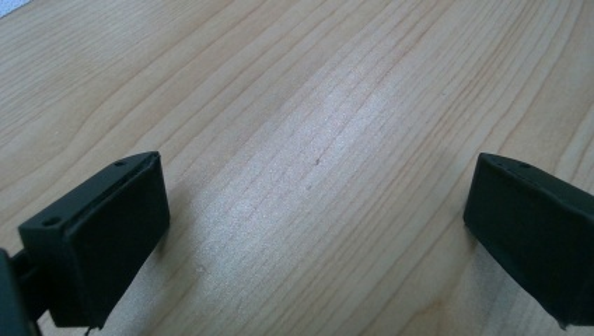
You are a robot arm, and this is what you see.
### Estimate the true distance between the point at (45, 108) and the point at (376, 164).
0.122 m.

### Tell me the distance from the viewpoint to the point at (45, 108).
0.111 m.

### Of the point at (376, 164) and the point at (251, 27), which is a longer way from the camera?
The point at (251, 27).

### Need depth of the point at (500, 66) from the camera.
0.123 m.

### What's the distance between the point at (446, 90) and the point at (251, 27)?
0.083 m.

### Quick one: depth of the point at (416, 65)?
0.122 m.

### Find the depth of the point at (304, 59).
0.122 m.

